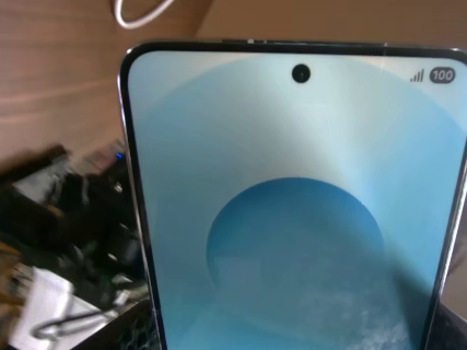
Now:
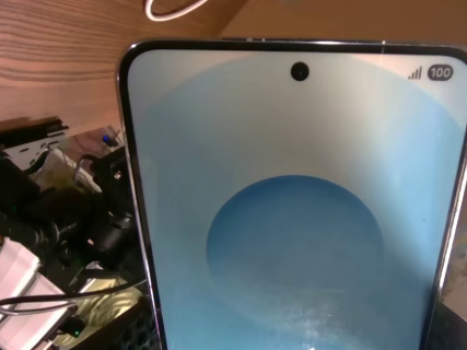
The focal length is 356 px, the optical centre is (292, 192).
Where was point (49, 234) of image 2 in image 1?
[72, 257]
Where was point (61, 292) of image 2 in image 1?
[96, 309]
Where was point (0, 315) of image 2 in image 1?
[48, 340]
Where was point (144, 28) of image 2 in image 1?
[121, 38]
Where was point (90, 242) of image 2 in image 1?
[111, 257]
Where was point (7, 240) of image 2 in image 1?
[35, 269]
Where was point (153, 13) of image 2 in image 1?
[125, 20]
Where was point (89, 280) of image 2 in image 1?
[118, 293]
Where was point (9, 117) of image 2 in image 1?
[11, 153]
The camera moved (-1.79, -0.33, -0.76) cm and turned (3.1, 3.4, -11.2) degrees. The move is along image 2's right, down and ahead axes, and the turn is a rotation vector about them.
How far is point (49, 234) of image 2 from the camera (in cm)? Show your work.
In image 1: (72, 257)
Lens distortion: small
With the camera's turn undone = (72, 257) rotated by (-3.1, -3.4, 11.2) degrees = (29, 232)
Shift in x = 29 - 49 = -20 px
Pixels from centre = 29 - 292 = -263 px
Depth = (focal length × move right - pixels from centre × move ahead) / shift = (356 × (-1.79) - (-263) × (-0.76)) / (-20) = (-637.24 - 199.88) / (-20) = -837.12 / (-20) = 41.9 cm
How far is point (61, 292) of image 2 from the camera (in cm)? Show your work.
In image 1: (96, 309)
Lens distortion: small
With the camera's turn undone = (96, 309) rotated by (-3.1, -3.4, 11.2) degrees = (42, 290)
Shift in x = 42 - 61 = -19 px
Pixels from centre = 42 - 292 = -250 px
Depth = (focal length × move right - pixels from centre × move ahead) / shift = (356 × (-1.79) - (-250) × (-0.76)) / (-19) = (-637.24 - 190) / (-19) = -827.24 / (-19) = 43.5 cm
